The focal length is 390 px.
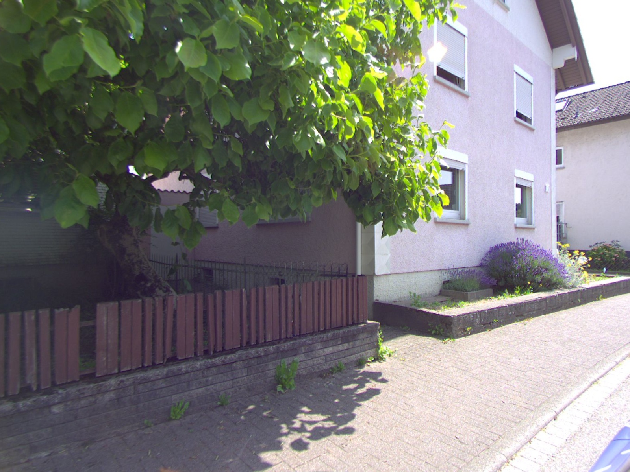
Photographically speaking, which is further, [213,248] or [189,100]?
[213,248]

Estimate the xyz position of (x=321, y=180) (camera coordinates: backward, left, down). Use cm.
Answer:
(-393, -7, -54)

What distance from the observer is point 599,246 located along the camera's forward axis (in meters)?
15.9

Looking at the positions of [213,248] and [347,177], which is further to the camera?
[213,248]

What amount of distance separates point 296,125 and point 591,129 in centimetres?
2094

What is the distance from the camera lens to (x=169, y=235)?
10.4 ft

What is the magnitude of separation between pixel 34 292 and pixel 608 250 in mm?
18949

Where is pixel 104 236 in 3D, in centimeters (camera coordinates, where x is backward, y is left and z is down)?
(-466, 248, 1)

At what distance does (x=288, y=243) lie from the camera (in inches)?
315

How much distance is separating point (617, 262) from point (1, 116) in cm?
1926

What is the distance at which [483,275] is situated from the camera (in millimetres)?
7606

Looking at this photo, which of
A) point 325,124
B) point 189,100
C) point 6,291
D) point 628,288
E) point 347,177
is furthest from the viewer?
point 628,288

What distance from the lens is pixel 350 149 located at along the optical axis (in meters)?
3.42

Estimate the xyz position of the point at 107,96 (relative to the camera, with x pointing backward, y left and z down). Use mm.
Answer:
(-2306, 1210, -783)

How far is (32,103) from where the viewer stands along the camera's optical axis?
7.60 feet

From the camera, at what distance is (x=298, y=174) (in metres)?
3.55

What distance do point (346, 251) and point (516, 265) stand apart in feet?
12.1

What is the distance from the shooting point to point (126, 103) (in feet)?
7.48

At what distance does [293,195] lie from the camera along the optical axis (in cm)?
355

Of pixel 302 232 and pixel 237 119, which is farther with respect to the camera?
pixel 302 232

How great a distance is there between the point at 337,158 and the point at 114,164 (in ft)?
5.66

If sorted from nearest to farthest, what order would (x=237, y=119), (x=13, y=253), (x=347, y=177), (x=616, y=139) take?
(x=237, y=119)
(x=347, y=177)
(x=13, y=253)
(x=616, y=139)

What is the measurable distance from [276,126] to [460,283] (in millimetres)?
5805
